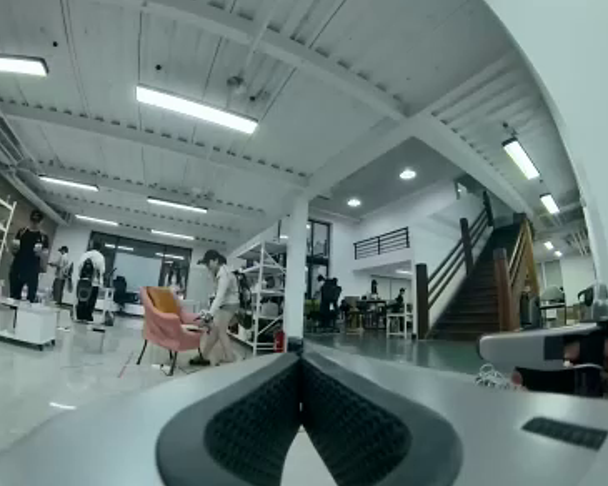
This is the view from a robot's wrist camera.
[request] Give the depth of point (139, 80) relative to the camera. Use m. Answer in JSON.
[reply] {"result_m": 2.10}
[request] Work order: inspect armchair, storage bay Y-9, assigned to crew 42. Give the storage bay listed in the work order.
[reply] Y-9
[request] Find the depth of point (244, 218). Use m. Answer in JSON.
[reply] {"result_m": 5.81}
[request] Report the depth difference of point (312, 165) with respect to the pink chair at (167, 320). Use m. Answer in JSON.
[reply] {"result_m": 1.53}
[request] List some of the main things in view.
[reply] People, armchair, shelves, staircase, pillar, ceiling lights
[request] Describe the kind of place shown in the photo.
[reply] A large indoor workspace with a shiny floor
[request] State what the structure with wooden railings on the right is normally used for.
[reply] Walking between floors
